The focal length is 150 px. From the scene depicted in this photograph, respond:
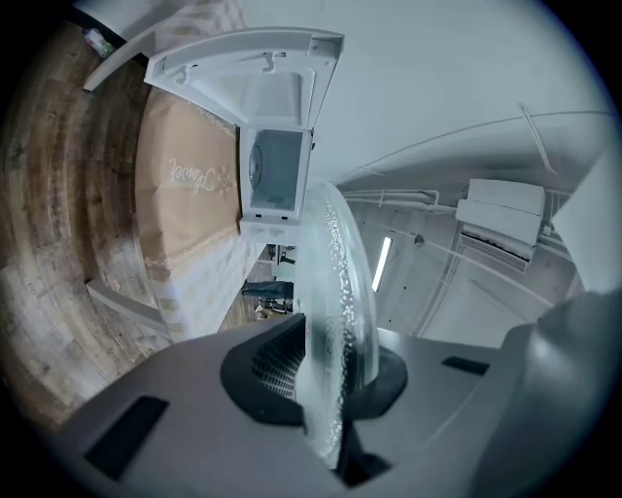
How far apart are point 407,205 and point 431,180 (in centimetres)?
70.2

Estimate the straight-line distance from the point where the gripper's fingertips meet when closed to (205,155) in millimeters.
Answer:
401

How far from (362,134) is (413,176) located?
1.719 metres

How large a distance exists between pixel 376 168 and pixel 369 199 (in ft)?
3.549

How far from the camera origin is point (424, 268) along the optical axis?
8.187 feet

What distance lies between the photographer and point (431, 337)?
1.884 meters

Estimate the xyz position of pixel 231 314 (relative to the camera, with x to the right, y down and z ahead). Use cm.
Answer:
(-141.4, 122.6, 230.6)

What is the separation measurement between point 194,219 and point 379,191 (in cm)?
340.2

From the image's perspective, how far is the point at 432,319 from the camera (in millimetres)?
1970

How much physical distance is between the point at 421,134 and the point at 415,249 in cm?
248.5

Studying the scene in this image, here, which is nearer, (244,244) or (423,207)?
(244,244)

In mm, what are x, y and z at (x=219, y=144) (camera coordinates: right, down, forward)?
(-248, -275, 312)

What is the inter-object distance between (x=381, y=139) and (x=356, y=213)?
15.040 ft

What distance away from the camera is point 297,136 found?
0.598 metres

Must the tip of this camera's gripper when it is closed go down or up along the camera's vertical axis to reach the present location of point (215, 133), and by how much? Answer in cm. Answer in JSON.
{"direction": "up", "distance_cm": 33.8}

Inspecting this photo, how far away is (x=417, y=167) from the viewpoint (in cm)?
182.1

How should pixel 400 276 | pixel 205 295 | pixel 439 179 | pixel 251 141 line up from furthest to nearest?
pixel 400 276
pixel 439 179
pixel 251 141
pixel 205 295

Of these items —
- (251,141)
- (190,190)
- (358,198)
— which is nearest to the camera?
(190,190)

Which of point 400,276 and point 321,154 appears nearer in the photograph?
point 321,154

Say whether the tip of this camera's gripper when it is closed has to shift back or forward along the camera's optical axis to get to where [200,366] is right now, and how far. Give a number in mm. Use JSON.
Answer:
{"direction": "back", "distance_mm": 67}

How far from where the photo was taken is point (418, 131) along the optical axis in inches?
36.62

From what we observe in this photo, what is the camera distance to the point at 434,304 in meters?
1.912

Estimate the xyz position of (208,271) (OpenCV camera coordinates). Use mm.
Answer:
(-283, 71, 355)

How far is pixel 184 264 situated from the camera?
0.251 metres

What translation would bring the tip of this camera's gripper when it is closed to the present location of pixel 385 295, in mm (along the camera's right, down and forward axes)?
(1985, 1265, 3487)

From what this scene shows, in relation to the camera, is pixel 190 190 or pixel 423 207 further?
pixel 423 207

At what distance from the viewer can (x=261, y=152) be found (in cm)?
61.6
